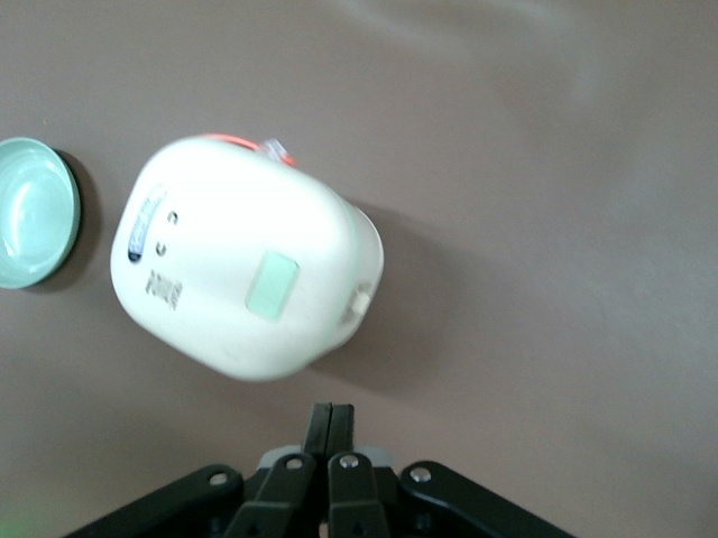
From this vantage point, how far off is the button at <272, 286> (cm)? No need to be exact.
30 centimetres
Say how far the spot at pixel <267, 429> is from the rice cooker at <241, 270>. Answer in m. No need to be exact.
0.26 metres
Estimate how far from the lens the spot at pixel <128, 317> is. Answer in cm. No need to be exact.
54 centimetres
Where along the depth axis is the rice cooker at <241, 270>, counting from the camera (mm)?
299 millimetres
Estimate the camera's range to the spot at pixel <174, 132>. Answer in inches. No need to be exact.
21 inches
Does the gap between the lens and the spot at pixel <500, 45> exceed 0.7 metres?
no
